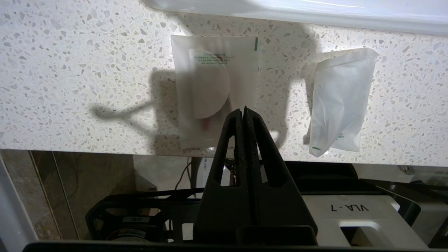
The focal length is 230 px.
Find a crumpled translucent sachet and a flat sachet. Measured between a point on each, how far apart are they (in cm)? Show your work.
Crumpled translucent sachet: pixel (337, 105), depth ≈ 17.9 cm
Flat sachet: pixel (241, 59), depth ≈ 17.6 cm
Gap in the image plane ≈ 8.3 cm
Depth gap = 17.9 − 17.6 = 0.3 cm
Straight-line distance = √(gap in the image plane² + depth gap²) = √(8.3² + 0.3²) = 8.3 cm
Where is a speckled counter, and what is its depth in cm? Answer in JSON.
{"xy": [70, 70], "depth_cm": 18.2}
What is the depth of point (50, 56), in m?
0.18
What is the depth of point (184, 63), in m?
0.17
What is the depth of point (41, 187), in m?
0.55
